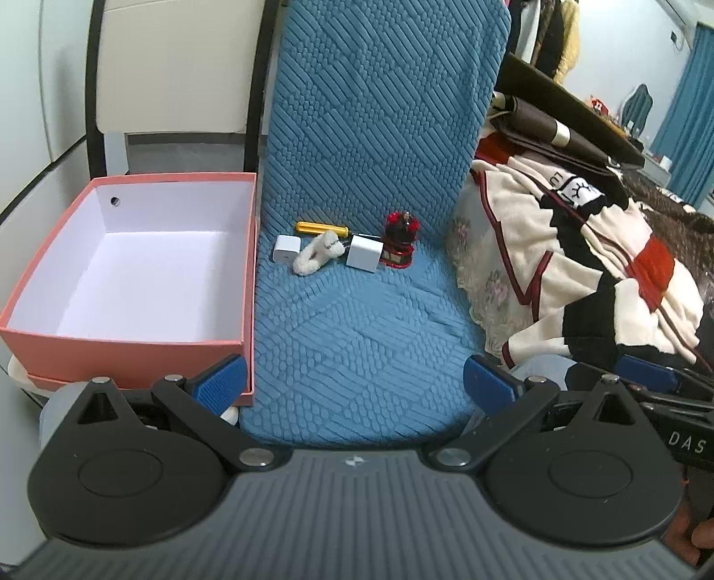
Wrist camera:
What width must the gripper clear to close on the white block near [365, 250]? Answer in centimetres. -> 5.0 cm
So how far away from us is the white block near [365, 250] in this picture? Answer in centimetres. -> 54.4 cm
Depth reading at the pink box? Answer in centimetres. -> 43.3 cm
